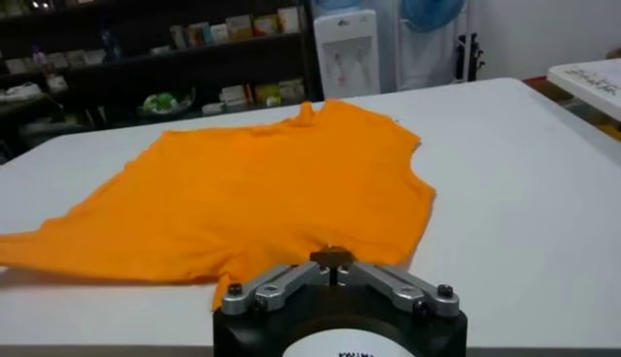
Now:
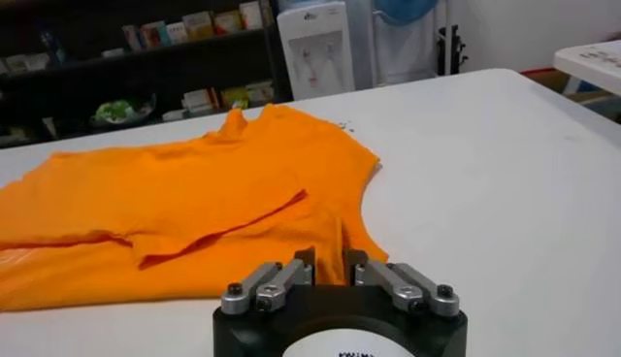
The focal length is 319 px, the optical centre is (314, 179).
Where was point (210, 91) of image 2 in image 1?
[245, 87]
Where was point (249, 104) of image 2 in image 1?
[282, 100]
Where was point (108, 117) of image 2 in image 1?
[153, 108]
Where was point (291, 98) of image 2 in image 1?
[321, 95]
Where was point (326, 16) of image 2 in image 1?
[358, 22]
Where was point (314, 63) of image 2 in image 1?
[345, 65]
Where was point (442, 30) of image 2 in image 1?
[462, 37]
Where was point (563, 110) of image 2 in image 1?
[550, 110]
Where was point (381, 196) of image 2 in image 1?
[423, 161]
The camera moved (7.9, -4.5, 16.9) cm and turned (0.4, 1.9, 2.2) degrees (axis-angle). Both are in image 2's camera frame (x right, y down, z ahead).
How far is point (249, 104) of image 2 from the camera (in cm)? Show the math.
Match in image 1: (282, 100)
Lens distortion: small
With the camera's turn undone = (282, 100) rotated by (-0.4, -1.9, -2.2) degrees = (268, 104)
Disparity in x = 268 − 249 = 19 px
Pixels from centre = 268 − 314 = -46 px
Depth = (focal length × move right − pixels from centre × move ahead) ÷ disparity = (319 × 7.9 − (-46) × 16.9) ÷ 19 = (2520.1 − (-777.4)) ÷ 19 = 3297.5 ÷ 19 = 173.6 cm
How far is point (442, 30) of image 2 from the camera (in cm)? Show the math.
Match in image 1: (462, 37)
Lens distortion: small
With the camera's turn undone = (462, 37) rotated by (-0.4, -1.9, -2.2) degrees = (444, 36)
Disparity in y = 36 − 30 = 6 px, too small to triangulate
Depth by eye ≈ 157.5 cm
